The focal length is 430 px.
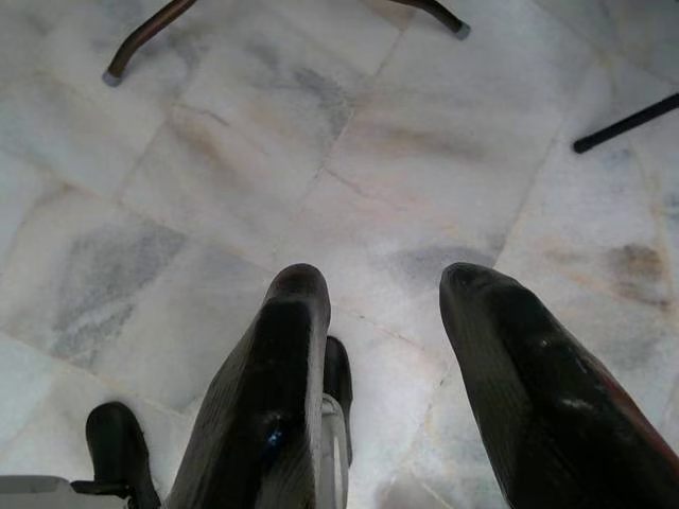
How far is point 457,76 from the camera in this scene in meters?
0.760

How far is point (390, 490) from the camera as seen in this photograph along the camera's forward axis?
618 mm

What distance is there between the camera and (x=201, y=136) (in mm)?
725

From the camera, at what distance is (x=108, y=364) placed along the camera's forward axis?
2.115 ft

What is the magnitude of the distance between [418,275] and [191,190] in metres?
0.395

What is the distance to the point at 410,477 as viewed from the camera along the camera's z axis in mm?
622

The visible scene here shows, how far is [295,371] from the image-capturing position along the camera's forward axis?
6.2 centimetres

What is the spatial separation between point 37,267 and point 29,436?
0.250 m

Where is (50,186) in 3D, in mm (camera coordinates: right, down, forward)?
(-470, -103, 707)

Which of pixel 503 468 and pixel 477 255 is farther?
pixel 477 255

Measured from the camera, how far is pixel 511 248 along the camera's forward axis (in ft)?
2.295

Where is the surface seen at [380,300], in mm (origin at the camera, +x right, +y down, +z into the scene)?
(71, 81, 670)

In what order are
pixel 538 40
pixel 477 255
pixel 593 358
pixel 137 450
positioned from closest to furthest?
pixel 593 358
pixel 137 450
pixel 477 255
pixel 538 40

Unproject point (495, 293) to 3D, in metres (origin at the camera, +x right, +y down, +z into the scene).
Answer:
(0.029, 0.008, 0.077)

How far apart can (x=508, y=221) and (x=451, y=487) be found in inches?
16.61

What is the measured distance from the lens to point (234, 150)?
28.33 inches

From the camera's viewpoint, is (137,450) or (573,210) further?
(573,210)

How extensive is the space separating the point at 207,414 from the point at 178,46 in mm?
843

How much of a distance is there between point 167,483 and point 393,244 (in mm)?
486

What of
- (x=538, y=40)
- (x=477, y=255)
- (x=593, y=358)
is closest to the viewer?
(x=593, y=358)

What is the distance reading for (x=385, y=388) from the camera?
2.116 ft

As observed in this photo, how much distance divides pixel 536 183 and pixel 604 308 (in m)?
0.231

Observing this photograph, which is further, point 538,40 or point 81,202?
point 538,40
